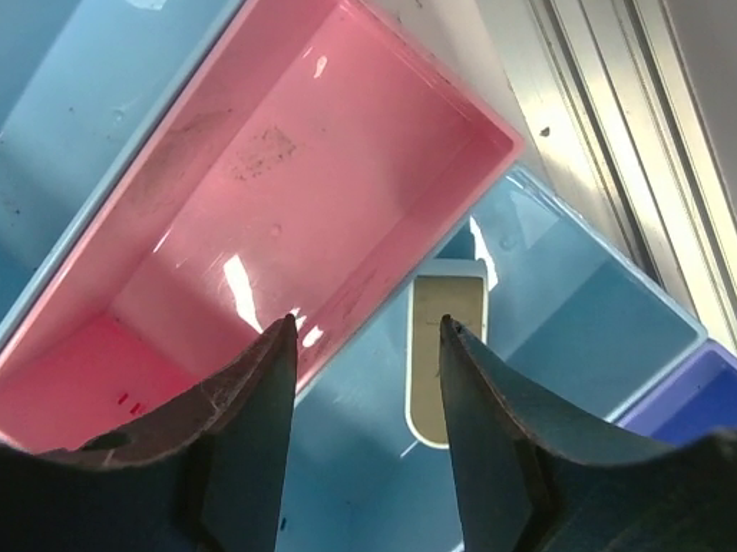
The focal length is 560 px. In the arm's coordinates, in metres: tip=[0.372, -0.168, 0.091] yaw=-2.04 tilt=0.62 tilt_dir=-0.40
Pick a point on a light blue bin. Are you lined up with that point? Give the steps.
Light blue bin: pixel (66, 22)
Going straight down, the gripper lands at: (369, 316)
Gap right in the picture ≈ -0.115 m
Gap up in the picture ≈ 0.091 m
Picture right, in the arm's axes = (cos(yaw), sin(yaw)) = (cos(-2.04), sin(-2.04)) = (-0.452, -0.892)
Picture up, in the arm's axes = (-sin(yaw), cos(yaw)) = (0.892, -0.452)
Move = gap right × picture right + gap up × picture up = -0.115 × (-0.452, -0.892) + 0.091 × (0.892, -0.452) = (0.133, 0.061) m
Goal = tip + move = (0.372, -0.168) + (0.133, 0.061) = (0.505, -0.107) m
Length of the move = √(0.133² + 0.061²) = 0.146 m
Lined up (within 0.02 m)? 0.146 ≥ 0.02, so no
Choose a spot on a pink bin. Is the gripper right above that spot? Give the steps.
Pink bin: pixel (317, 155)
Going straight down, the gripper lands at: (369, 316)
Gap right in the picture ≈ -0.023 m
Gap up in the picture ≈ 0.041 m
Picture right, in the arm's axes = (cos(yaw), sin(yaw)) = (cos(-2.04), sin(-2.04)) = (-0.452, -0.892)
Picture up, in the arm's axes = (-sin(yaw), cos(yaw)) = (0.892, -0.452)
Move = gap right × picture right + gap up × picture up = -0.023 × (-0.452, -0.892) + 0.041 × (0.892, -0.452) = (0.047, 0.002) m
Goal = tip + move = (0.372, -0.168) + (0.047, 0.002) = (0.419, -0.166) m
Length of the move = √(0.047² + 0.002²) = 0.047 m
Lined up (within 0.02 m)? 0.047 ≥ 0.02, so no
